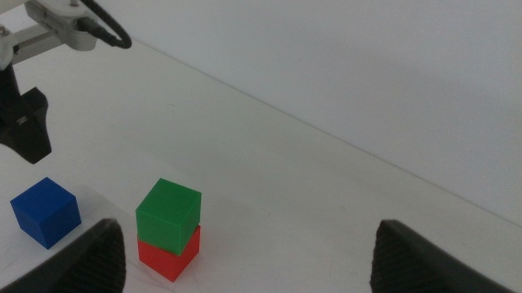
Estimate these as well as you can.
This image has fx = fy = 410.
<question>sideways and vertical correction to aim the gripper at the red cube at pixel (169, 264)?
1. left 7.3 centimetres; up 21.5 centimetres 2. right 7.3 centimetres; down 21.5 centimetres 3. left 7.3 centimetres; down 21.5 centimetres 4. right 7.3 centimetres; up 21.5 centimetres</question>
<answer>3. left 7.3 centimetres; down 21.5 centimetres</answer>
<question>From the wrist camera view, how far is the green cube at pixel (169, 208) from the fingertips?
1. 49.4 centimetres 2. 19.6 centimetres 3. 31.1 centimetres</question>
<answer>3. 31.1 centimetres</answer>
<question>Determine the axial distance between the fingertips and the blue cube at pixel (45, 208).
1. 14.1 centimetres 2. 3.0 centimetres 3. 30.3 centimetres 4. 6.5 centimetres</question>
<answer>3. 30.3 centimetres</answer>
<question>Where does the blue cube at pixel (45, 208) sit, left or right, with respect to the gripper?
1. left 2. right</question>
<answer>1. left</answer>
